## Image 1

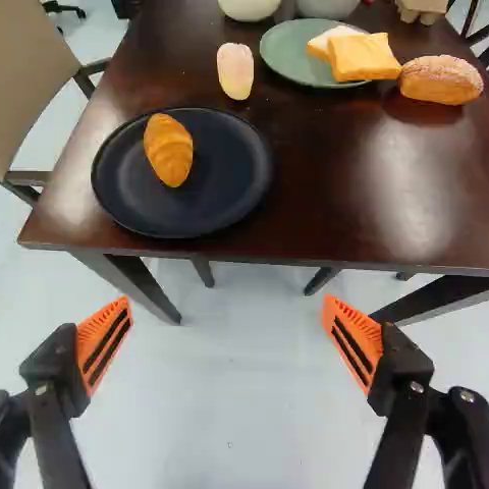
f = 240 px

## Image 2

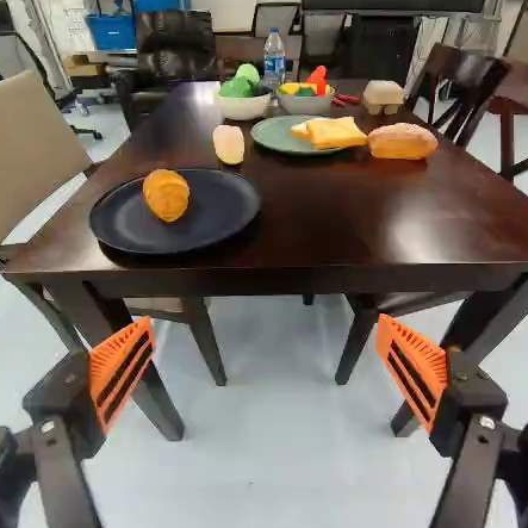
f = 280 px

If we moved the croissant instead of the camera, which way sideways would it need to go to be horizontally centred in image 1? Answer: right
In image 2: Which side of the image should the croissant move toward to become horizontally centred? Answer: right
